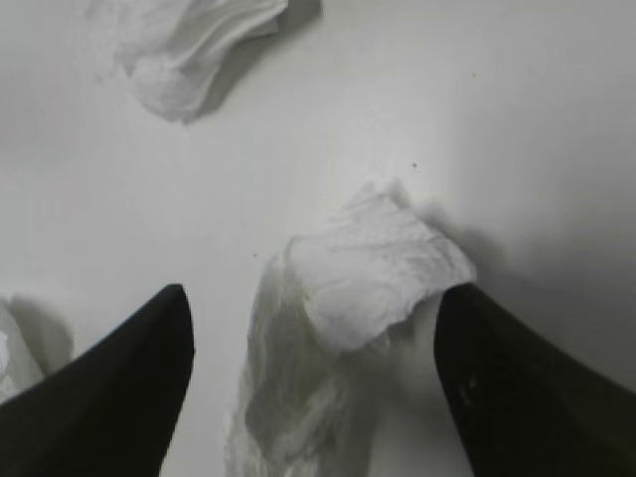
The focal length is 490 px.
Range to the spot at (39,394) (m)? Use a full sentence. The spot at (39,394) sits 0.075 metres from the camera.
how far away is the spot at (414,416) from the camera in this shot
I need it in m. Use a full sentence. The spot at (414,416) appears at a camera distance of 0.152 metres.
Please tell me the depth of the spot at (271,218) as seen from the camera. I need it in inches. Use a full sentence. The spot at (271,218) sits 6.3 inches from the camera.
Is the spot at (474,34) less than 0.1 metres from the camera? no
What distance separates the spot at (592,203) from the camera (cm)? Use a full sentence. The z-distance from the camera to the spot at (592,203) is 13.1 centimetres.
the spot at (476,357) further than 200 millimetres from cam no
